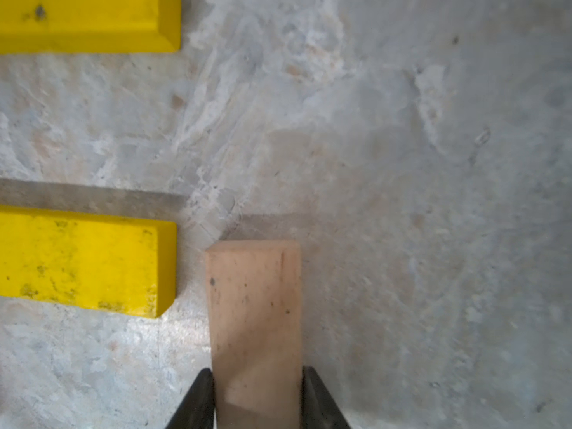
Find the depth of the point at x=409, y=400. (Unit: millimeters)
100 millimeters

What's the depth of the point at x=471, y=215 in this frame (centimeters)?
9.3 centimeters

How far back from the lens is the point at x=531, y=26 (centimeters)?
8.7 centimeters

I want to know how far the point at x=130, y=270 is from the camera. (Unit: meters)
0.080 meters

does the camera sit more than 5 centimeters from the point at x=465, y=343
yes

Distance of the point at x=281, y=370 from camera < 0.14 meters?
yes

